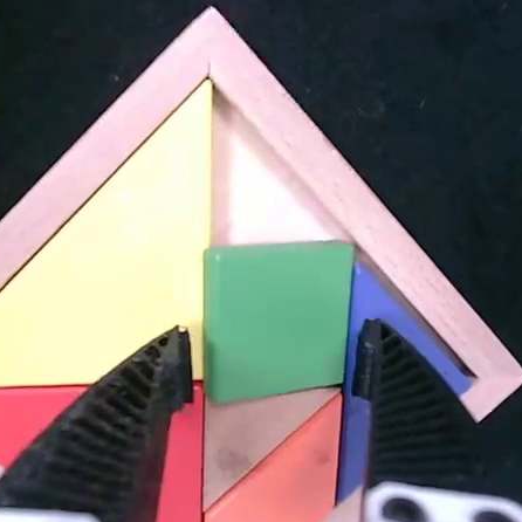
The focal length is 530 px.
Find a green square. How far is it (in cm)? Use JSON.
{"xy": [275, 297], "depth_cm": 12.7}
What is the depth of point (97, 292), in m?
0.127
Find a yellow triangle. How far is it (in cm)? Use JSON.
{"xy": [116, 277], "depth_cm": 12.6}
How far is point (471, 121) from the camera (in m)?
0.133
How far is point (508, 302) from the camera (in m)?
0.146
